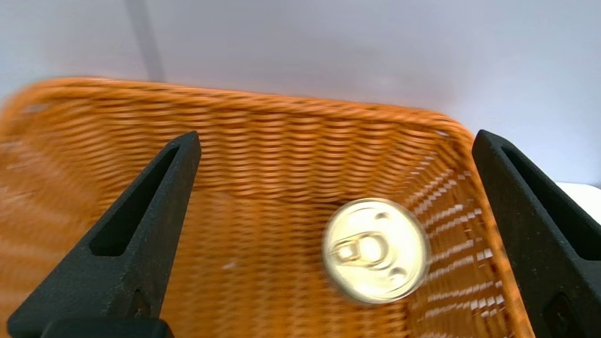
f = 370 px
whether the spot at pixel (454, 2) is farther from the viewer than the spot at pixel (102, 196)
No.
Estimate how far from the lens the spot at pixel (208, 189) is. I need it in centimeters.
About 28.7 centimetres.
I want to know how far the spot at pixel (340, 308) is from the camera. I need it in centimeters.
About 25.7 centimetres.
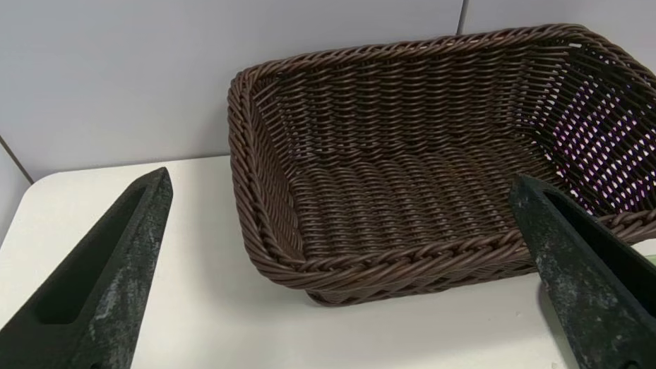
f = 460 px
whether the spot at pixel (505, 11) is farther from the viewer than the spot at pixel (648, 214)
Yes.
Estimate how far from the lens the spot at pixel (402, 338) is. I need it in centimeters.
About 31.0 centimetres.
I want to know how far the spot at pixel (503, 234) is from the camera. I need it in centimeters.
About 24.5 centimetres.
